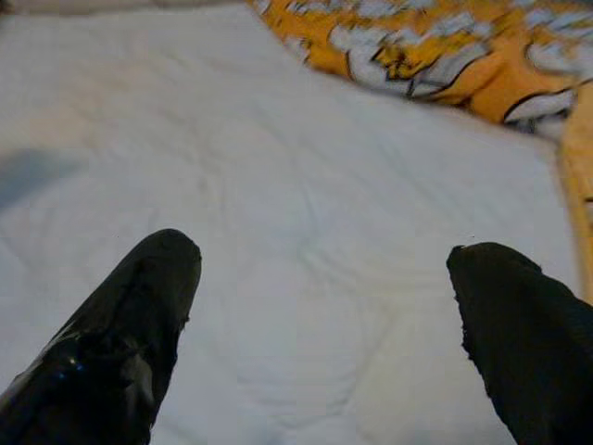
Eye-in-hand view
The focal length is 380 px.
Prompt: Report the point-to-point distance between point 296,407 and point 425,48.
a. 209 cm
b. 419 cm
c. 52 cm
d. 104 cm
Response: c

Prompt: please estimate depth for point 92,153
a. 44 cm
b. 89 cm
c. 180 cm
Response: a

Prompt: Distance of point 425,48 from the lens?
a. 55 cm
b. 194 cm
c. 29 cm
d. 103 cm
Response: a

